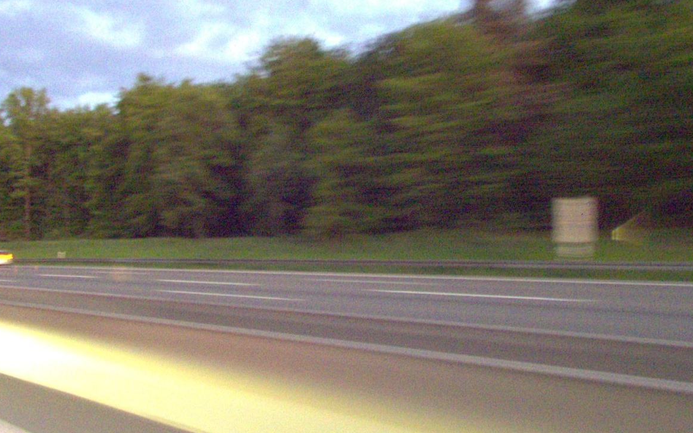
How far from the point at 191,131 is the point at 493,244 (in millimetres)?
28648

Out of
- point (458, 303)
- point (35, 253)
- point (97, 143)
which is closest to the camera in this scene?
point (458, 303)

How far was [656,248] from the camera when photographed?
29.2 metres

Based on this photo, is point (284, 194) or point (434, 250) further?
point (284, 194)

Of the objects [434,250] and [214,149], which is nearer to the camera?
[434,250]

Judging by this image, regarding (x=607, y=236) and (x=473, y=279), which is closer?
(x=473, y=279)

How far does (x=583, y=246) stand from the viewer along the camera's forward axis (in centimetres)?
3125

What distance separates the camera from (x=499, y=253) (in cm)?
3300

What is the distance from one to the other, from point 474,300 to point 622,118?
2070cm

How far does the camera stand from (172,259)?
41712 millimetres

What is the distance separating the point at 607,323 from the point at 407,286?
10.6 meters

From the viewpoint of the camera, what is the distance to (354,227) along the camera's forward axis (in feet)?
136

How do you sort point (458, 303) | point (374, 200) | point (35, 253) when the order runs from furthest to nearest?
point (35, 253) > point (374, 200) > point (458, 303)

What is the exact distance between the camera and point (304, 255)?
41.3 m

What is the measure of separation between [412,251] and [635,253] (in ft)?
39.9

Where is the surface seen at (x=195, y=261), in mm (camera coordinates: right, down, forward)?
(-10410, 2983, 40093)

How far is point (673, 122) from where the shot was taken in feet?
98.5

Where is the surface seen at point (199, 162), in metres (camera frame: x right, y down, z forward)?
(-12.94, -4.66, 51.49)

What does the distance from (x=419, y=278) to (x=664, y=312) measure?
44.2 ft

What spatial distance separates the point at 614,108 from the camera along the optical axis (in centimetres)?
3108

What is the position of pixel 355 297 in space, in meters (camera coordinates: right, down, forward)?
(0.24, 2.26, 16.91)

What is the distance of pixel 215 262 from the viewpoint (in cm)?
3883

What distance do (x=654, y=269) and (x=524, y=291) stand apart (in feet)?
27.9
